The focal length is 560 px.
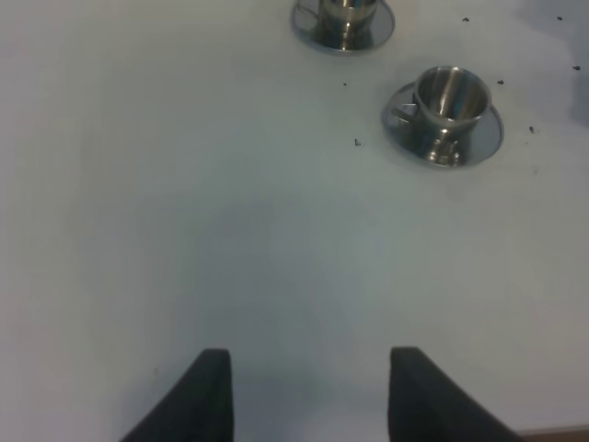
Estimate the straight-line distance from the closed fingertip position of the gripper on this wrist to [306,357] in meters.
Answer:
0.23

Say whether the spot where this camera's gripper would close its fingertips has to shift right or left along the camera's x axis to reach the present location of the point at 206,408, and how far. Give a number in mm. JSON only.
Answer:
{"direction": "left", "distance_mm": 19}

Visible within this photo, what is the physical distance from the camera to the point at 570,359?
1.177 ft

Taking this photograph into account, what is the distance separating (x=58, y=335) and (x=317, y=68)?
0.968ft

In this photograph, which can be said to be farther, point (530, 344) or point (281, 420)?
point (530, 344)

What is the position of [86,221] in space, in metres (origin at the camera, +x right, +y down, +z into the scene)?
(-0.148, -0.002, 0.391)

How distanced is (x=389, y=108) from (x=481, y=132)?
74 millimetres

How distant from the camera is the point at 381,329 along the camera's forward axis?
36.2cm

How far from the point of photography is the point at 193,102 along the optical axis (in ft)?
1.49

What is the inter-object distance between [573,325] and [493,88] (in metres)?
0.22

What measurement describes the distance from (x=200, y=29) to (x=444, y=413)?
1.552 ft

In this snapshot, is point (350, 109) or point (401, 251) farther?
point (350, 109)

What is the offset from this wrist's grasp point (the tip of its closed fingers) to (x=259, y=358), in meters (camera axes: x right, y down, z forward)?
(-0.028, 0.053, 0.223)

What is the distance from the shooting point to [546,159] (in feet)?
1.46

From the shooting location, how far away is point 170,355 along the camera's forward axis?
13.58 inches

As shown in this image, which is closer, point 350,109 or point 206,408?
point 206,408

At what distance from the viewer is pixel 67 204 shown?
397mm

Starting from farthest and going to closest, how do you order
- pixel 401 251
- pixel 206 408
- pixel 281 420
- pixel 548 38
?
1. pixel 548 38
2. pixel 401 251
3. pixel 281 420
4. pixel 206 408

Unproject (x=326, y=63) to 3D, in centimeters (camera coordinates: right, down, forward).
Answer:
(2.3, -14.1, 48.9)

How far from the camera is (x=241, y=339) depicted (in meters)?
0.35

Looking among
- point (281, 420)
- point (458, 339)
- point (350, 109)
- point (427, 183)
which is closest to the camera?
point (281, 420)

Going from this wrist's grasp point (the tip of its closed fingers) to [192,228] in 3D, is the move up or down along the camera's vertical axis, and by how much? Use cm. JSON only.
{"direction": "up", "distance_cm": 2.7}

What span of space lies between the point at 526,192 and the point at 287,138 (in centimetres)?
18.8

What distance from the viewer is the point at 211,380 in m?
0.10

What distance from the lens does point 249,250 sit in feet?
1.27

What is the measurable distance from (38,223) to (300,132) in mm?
203

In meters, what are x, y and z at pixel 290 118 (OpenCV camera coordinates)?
(-0.007, -0.086, 0.453)
